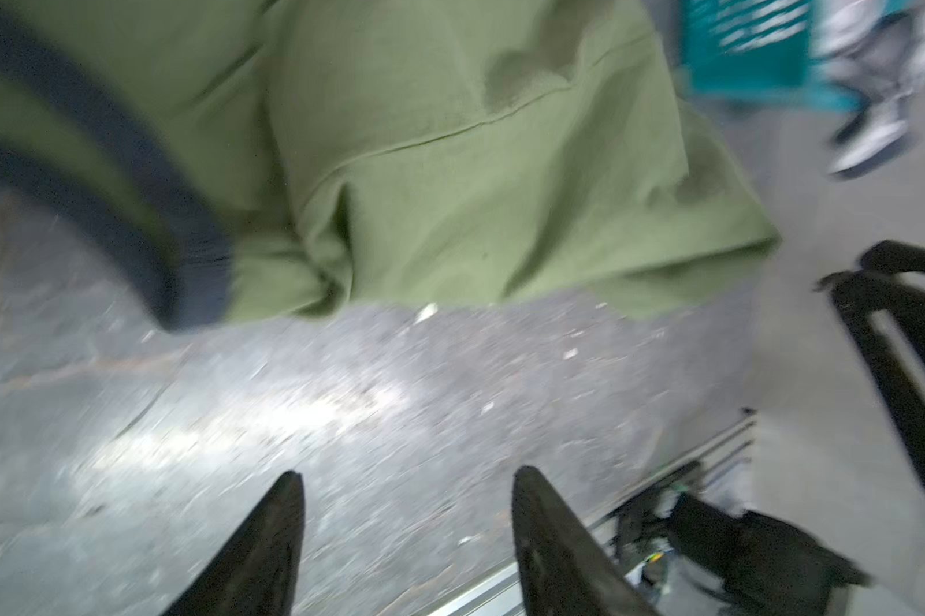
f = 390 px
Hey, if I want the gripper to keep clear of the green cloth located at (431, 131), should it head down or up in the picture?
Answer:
down
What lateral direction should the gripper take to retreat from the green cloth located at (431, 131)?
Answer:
left
